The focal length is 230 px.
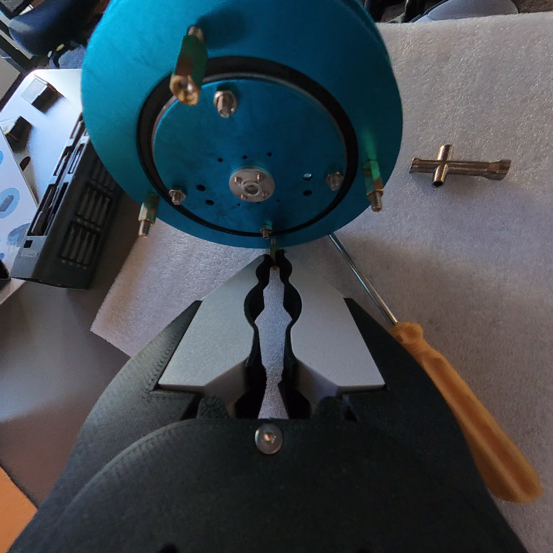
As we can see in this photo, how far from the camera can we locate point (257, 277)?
112mm

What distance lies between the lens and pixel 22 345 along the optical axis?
20.9 cm

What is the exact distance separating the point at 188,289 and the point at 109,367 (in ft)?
0.28

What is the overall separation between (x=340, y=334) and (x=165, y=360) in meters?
0.06

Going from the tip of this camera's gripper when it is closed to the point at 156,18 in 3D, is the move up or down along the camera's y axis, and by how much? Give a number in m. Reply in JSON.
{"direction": "up", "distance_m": 0.051}

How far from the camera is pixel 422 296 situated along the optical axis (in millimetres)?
124

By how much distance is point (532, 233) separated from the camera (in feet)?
0.39

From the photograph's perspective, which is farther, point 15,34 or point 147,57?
point 15,34

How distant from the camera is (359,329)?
0.267ft

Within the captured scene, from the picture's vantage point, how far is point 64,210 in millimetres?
185

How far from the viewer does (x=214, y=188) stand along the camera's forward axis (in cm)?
9.9

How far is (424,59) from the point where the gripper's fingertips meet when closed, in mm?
176

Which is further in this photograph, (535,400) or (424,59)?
(424,59)

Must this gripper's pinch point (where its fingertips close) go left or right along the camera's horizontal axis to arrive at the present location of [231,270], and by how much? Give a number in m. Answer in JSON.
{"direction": "left", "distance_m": 0.031}

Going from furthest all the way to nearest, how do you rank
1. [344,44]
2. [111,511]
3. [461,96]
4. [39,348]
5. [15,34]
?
[15,34]
[39,348]
[461,96]
[344,44]
[111,511]

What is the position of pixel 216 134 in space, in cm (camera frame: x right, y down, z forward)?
(-2.1, -4.8, 7.9)

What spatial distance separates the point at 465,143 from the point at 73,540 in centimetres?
21.8

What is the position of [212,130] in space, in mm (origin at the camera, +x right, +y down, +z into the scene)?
(-22, -49, 78)

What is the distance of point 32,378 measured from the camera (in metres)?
0.19

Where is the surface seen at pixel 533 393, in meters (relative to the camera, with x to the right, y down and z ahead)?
(0.112, 0.051, 0.101)

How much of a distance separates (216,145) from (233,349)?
7.1 cm

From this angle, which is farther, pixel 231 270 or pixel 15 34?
pixel 15 34

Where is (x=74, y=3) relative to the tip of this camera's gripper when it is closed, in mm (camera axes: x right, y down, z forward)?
(-994, -1334, 991)

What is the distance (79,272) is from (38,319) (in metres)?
0.07

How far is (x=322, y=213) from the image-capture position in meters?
0.12

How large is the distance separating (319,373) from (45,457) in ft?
0.76

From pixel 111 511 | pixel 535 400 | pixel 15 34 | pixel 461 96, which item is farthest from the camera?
pixel 15 34
